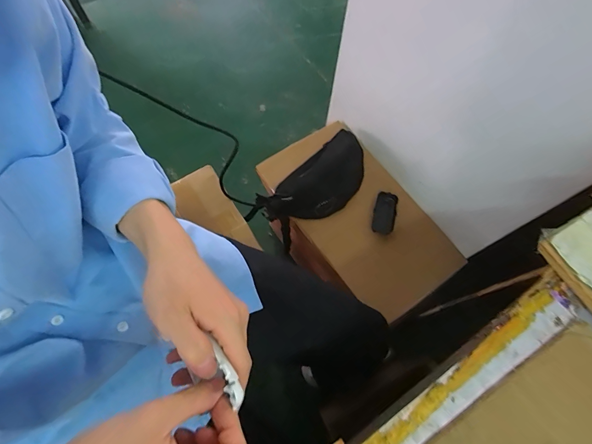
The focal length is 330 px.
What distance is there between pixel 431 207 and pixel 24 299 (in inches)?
29.32

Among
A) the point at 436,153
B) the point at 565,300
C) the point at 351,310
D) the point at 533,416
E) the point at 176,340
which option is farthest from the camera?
the point at 351,310

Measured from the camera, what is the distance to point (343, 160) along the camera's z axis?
2.766 feet

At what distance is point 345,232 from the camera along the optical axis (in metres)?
0.801

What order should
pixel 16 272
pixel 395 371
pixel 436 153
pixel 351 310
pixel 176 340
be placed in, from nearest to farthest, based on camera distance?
1. pixel 176 340
2. pixel 16 272
3. pixel 436 153
4. pixel 395 371
5. pixel 351 310

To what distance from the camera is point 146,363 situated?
0.397 metres

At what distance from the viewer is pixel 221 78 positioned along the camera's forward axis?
1.426m

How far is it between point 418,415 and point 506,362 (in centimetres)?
10.9

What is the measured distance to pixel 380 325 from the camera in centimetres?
91.0

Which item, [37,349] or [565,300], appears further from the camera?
[565,300]

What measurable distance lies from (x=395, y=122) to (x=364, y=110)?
96 millimetres

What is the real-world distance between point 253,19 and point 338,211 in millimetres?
1193

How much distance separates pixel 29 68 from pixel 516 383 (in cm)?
49.4

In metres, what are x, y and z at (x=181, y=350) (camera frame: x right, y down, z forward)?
(-0.084, 0.095, 0.245)

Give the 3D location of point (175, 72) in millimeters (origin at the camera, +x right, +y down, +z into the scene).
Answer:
(-522, -645, 1437)

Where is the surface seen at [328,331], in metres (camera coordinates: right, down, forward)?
(0.094, 0.315, 0.958)

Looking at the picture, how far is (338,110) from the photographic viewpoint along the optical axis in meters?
0.907

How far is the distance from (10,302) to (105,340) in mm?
97

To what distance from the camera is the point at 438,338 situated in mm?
835

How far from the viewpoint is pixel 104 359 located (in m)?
0.338

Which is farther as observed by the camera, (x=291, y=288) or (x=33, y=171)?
(x=291, y=288)

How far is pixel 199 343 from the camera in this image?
0.814 ft
